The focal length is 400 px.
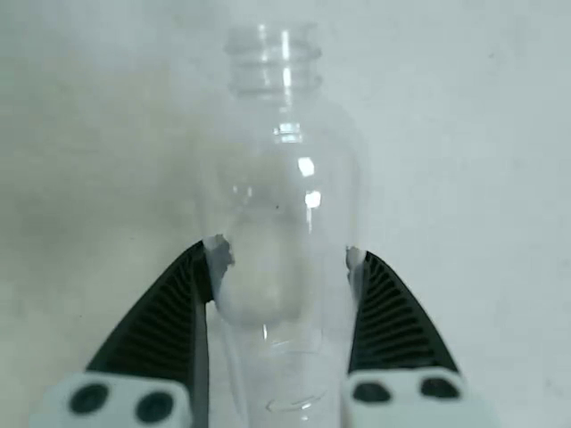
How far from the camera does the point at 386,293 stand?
107 millimetres

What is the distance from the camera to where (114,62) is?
12.1 centimetres

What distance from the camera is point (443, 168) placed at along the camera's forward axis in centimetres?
15.0

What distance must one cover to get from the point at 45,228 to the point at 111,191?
0.081 ft

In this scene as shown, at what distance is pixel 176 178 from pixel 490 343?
0.495ft

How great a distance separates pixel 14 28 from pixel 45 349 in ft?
0.348

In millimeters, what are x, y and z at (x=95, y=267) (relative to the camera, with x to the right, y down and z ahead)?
(-68, 18, 138)

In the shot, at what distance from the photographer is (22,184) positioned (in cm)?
12.6

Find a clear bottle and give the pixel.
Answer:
(281,133)

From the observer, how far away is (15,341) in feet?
0.464

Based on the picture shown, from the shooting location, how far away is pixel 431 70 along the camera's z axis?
0.138 metres

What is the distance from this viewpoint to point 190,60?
0.124m

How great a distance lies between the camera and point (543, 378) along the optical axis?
19.2 centimetres

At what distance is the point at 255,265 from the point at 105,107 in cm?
7.1

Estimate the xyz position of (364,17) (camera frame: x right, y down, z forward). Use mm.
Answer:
(22, -63, 128)

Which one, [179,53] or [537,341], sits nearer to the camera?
[179,53]
